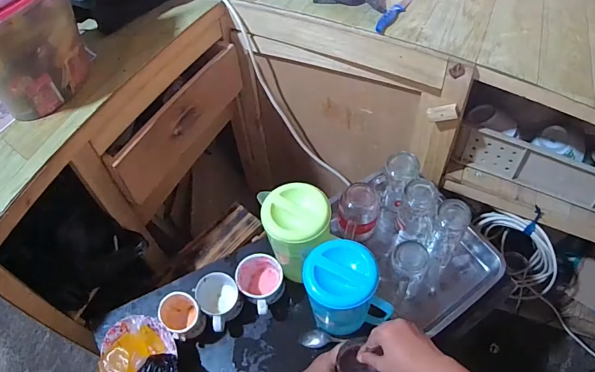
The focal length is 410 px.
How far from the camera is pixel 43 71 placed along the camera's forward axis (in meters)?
0.639

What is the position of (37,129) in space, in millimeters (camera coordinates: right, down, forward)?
(-508, -93, 672)

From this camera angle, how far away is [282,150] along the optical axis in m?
1.237

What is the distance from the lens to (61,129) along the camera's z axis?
25.82 inches

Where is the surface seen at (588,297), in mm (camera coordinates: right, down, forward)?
(1022, 437, 1157)

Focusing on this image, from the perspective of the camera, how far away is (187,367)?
716mm

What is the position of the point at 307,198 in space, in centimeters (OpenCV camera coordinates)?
(1.6, 2.0, 65.2)

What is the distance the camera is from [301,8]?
0.823 m

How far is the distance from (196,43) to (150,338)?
63.3 centimetres

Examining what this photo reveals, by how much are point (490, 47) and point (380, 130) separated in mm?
353

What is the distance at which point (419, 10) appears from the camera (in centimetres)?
79.6

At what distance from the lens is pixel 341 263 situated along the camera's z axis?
0.588 meters

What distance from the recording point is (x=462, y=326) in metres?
0.692

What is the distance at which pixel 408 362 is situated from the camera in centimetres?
48.8
